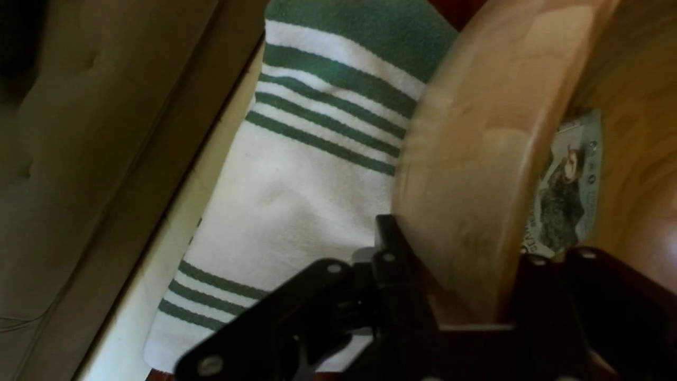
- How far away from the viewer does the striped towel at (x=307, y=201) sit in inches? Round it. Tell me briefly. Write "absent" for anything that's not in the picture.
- Seen from the camera, the striped towel at (x=307, y=201) lies at a depth of 8 in.
